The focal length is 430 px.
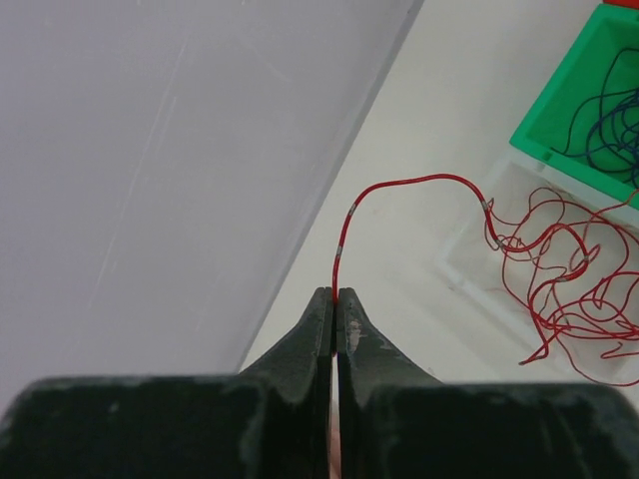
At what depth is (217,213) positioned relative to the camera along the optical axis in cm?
53.7

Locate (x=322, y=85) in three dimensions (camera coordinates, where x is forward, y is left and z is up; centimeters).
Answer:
(53.5, -0.5, 19.1)

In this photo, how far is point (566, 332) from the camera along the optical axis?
0.361 meters

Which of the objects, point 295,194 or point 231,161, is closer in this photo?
point 231,161

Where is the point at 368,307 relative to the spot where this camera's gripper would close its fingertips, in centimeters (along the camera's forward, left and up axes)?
(36.7, -5.4, -6.3)

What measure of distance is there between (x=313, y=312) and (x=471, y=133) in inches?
15.74

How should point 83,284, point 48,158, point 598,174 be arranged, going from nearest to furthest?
point 598,174, point 48,158, point 83,284

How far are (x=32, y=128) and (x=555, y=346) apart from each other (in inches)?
19.48

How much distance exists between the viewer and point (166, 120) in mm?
446

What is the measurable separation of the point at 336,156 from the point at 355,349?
519mm

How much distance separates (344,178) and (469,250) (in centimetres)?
20.7

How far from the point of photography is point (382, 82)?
21.78 inches

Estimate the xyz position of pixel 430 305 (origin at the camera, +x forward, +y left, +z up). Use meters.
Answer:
(0.459, -0.120, -0.072)

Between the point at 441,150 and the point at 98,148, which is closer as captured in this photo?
the point at 98,148

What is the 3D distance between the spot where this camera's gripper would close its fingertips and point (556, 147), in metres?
0.309

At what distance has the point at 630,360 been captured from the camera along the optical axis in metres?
0.328

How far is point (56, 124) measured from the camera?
0.393 metres

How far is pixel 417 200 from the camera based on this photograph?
49.0cm

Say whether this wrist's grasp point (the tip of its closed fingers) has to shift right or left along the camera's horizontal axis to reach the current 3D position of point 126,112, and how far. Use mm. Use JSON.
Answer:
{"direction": "left", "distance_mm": 190}

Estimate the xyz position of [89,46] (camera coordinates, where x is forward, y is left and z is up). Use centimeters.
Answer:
(37.8, 19.7, 16.6)

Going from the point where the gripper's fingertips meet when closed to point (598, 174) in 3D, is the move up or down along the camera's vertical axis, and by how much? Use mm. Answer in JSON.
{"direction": "up", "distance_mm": 66}

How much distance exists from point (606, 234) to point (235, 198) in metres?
0.398

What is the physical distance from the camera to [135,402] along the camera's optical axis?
0.033m

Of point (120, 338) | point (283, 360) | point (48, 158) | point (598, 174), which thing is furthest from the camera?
point (120, 338)

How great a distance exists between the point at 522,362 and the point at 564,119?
0.717ft

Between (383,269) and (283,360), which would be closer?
(283,360)

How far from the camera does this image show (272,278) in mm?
640
